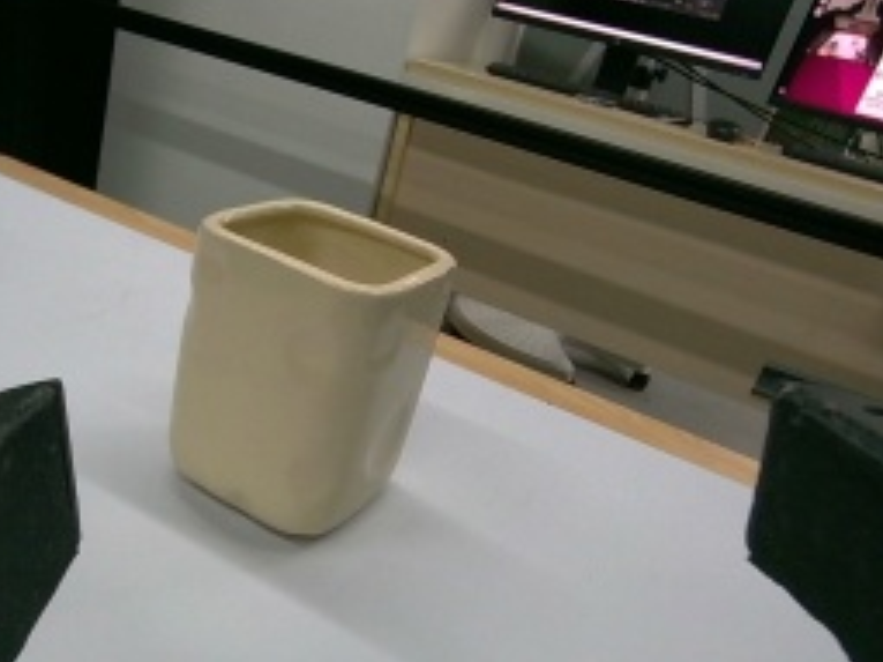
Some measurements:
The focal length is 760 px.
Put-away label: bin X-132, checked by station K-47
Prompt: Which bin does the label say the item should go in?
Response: Bin X-132

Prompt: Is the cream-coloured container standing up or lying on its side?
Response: Standing upright

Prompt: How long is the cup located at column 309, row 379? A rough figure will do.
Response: 129mm

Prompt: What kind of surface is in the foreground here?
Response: It is a smooth white tabletop with a light wood-coloured edge.

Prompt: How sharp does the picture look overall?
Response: The picture is rather soft and grainy, without much fine detail.

